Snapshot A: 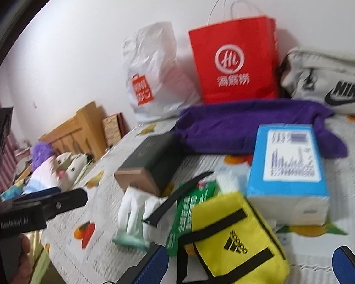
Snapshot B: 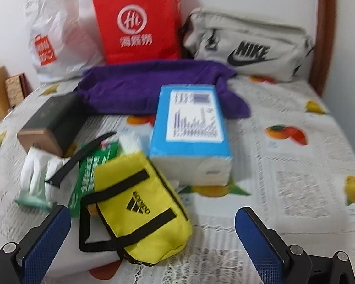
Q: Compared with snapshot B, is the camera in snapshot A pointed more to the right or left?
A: left
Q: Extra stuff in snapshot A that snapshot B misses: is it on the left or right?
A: left
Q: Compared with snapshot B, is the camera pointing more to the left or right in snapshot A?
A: left
